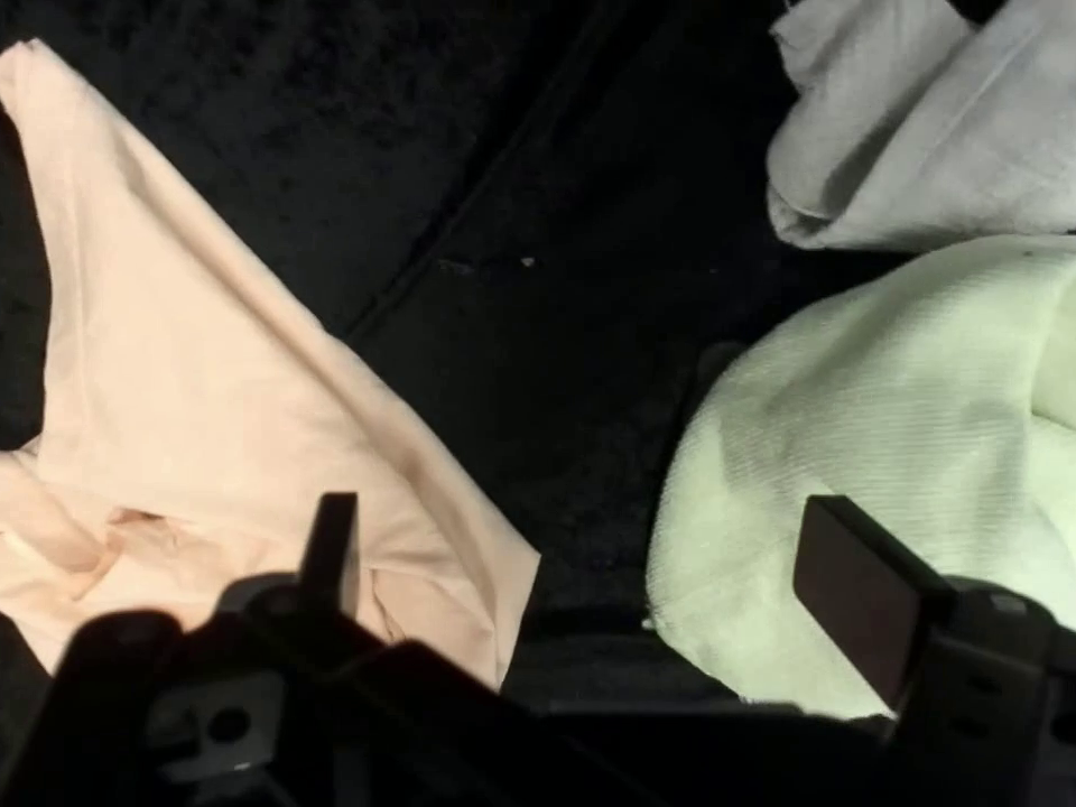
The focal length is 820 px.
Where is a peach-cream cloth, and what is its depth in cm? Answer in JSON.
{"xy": [187, 359], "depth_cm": 32.0}
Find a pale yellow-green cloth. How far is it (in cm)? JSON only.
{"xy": [849, 426], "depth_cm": 27.2}
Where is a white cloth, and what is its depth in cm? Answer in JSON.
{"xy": [961, 135], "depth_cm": 27.8}
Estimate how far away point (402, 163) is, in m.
0.324
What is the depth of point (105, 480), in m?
0.326
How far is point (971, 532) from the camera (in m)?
0.249
